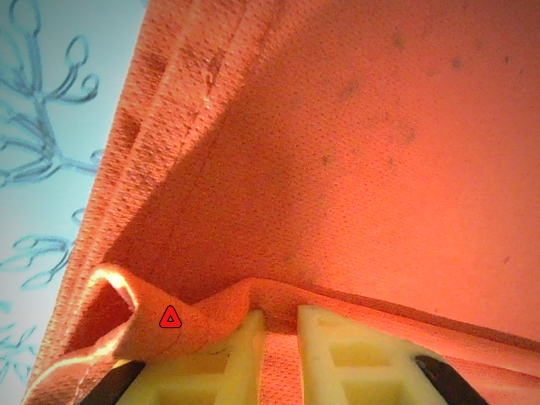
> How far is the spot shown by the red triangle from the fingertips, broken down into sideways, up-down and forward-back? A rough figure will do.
The end effector reaches the spot shown by the red triangle with its fingertips after moving 21 mm to the left, 26 mm up and 24 mm back.
